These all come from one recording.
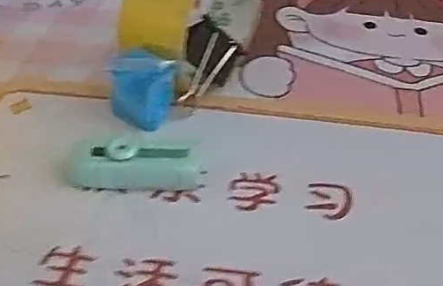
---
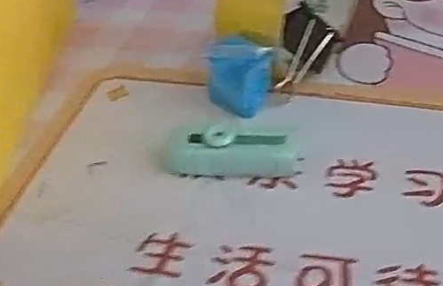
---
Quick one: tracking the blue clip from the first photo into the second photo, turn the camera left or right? Right.
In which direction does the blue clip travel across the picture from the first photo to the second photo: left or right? Right.
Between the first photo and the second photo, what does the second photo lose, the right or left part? Right.
